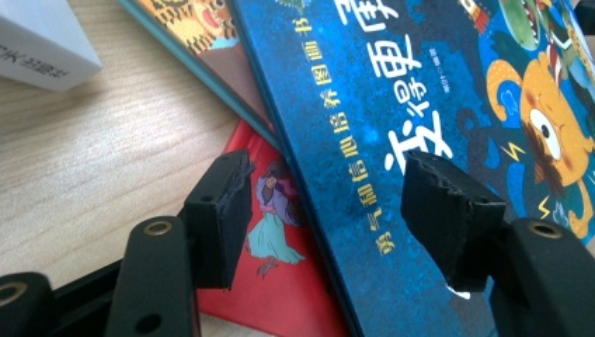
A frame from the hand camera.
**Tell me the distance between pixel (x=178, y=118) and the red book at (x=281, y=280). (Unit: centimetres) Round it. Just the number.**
7

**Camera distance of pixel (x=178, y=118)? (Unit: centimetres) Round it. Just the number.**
11

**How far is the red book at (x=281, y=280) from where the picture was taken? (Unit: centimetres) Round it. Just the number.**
11

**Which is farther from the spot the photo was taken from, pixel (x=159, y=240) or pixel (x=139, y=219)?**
pixel (x=139, y=219)

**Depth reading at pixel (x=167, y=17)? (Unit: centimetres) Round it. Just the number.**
10

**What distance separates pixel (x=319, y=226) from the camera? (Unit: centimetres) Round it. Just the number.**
11

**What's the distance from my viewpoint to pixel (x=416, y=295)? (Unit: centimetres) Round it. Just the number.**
10

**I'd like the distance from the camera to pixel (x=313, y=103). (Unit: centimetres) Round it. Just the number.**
10

